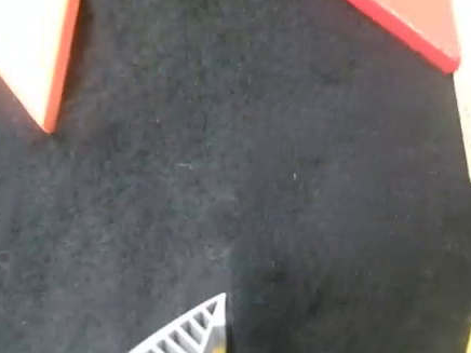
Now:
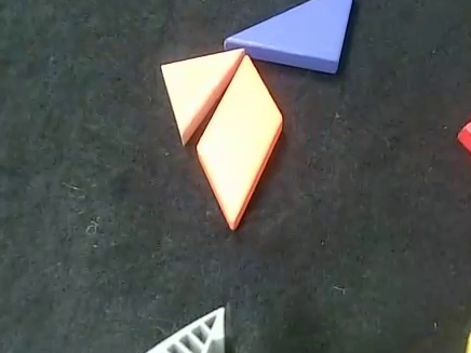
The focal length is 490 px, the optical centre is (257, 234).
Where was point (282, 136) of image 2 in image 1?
[84, 3]
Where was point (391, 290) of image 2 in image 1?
[242, 150]
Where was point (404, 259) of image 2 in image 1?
[250, 111]
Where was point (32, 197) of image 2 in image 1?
out of view
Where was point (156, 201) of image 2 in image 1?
out of view
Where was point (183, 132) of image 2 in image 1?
out of view
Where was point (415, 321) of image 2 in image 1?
[273, 175]
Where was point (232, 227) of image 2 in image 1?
[46, 129]
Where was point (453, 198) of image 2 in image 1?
[290, 25]
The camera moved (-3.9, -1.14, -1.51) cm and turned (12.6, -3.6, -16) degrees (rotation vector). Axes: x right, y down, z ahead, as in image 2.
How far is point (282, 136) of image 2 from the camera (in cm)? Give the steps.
Same point in image 1: (84, 3)
Lens distortion: small
Corrected for the turn = (84, 3) rotated by (-12.6, 3.6, 16) degrees = (179, 95)
Shift in x = 179 - 282 = -103 px
Pixels from centre = 179 - 257 = -78 px
Depth = (focal length · move right - pixels from centre · move ahead) / shift = (490 · (-3.9) - (-78) · (-1.51)) / (-103) = (-1911 - 117.78) / (-103) = -2028.78 / (-103) = 19.7 cm
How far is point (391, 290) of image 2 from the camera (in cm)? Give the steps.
Same point in image 1: (242, 150)
Lens distortion: small
Corrected for the turn = (242, 150) rotated by (-12.6, 3.6, 16) degrees = (281, 261)
Shift in x = 281 - 391 = -110 px
Pixels from centre = 281 - 257 = 24 px
Depth = (focal length · move right - pixels from centre · move ahead) / shift = (490 · (-3.9) - 24 · (-1.51)) / (-110) = (-1911 - (-36.24)) / (-110) = -1874.76 / (-110) = 17.0 cm
